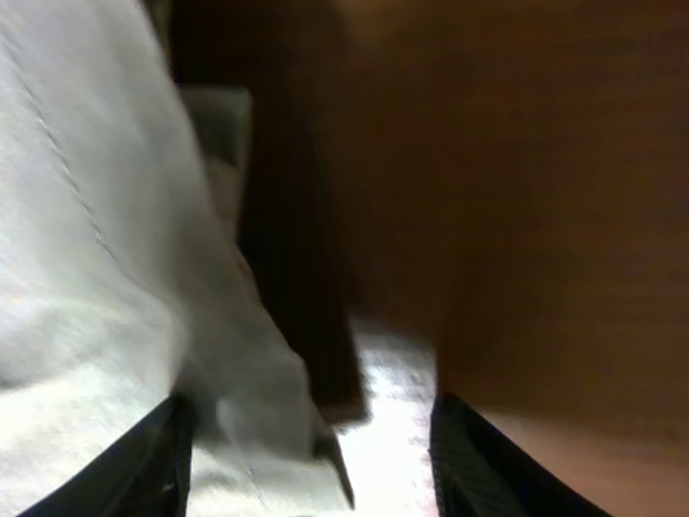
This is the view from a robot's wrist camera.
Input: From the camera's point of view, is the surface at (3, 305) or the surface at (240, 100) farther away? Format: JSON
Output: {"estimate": "surface at (3, 305)"}
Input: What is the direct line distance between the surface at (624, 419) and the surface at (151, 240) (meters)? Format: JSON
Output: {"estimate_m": 0.104}
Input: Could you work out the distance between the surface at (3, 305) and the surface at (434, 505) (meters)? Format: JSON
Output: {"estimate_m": 0.113}
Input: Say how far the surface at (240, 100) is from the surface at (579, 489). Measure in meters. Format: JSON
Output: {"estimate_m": 0.106}
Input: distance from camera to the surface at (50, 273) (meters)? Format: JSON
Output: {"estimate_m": 0.110}
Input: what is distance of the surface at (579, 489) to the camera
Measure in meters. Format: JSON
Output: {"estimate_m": 0.107}
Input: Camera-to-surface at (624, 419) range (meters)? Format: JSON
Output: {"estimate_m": 0.101}
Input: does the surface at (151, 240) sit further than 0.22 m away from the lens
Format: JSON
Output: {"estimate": false}
